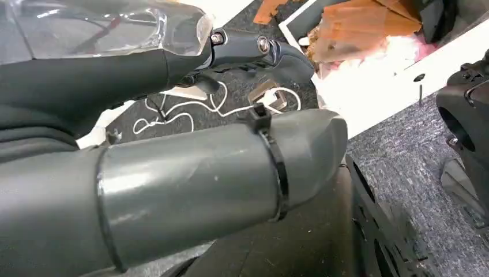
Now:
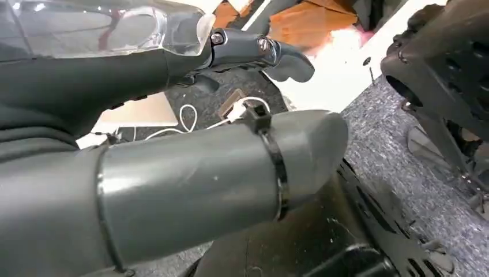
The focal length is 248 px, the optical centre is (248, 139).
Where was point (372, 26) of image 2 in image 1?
[436, 38]
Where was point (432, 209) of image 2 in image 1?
[450, 251]
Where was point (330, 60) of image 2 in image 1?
[378, 69]
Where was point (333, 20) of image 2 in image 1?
[392, 24]
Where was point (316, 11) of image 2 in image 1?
[376, 11]
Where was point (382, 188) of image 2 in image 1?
[399, 214]
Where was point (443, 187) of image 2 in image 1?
[469, 231]
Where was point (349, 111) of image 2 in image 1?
[384, 125]
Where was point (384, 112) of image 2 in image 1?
[423, 135]
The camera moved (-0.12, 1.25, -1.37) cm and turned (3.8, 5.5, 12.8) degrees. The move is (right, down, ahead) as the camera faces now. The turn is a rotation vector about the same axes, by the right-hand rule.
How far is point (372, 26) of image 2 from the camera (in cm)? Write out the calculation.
Match in image 1: (436, 38)
Lens distortion: small
With the camera's turn undone = (436, 38) rotated by (-3.8, -5.5, -12.8) degrees = (374, 29)
Parallax in y = 29 − 26 = 3 px, too small to triangulate
Depth ≈ 49.9 cm
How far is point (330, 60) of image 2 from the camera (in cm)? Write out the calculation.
Match in image 1: (378, 69)
Lens distortion: small
With the camera's turn undone = (378, 69) rotated by (-3.8, -5.5, -12.8) degrees = (332, 66)
Parallax in y = 66 − 60 = 6 px, too small to triangulate
Depth ≈ 45.7 cm
